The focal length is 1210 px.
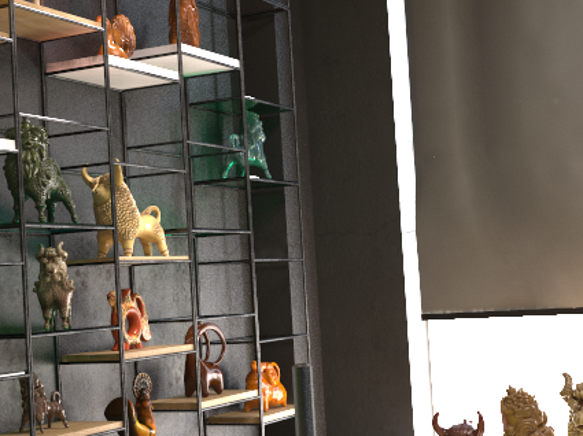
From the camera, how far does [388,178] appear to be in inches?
220

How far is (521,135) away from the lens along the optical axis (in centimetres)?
531

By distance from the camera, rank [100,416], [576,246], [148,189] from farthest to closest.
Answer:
1. [576,246]
2. [148,189]
3. [100,416]

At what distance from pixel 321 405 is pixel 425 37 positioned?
5.78ft

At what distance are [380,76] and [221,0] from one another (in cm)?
81

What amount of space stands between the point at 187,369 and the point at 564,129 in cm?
193

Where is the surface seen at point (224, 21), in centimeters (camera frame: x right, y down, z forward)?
(-30, -89, 548)

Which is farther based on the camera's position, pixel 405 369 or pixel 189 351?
pixel 405 369

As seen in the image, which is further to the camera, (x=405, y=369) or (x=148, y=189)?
(x=405, y=369)

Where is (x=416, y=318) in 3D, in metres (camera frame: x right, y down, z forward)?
(0.58, 0.47, 5.65)

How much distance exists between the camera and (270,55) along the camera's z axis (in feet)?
18.2

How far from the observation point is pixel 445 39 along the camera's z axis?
18.0ft

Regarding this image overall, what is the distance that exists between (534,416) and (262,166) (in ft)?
5.23

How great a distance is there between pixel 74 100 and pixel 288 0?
1.45 meters

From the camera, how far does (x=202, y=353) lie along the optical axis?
505cm

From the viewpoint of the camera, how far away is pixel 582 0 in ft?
17.2

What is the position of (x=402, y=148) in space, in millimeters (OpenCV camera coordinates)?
(514, -321, 5656)

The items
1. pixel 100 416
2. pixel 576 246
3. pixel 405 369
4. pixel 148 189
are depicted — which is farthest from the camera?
pixel 405 369

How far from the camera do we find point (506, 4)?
5.36 meters

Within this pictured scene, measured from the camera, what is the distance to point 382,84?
221 inches

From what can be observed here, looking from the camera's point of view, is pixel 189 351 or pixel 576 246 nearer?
pixel 189 351

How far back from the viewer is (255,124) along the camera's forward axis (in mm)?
5318

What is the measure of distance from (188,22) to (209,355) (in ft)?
4.36
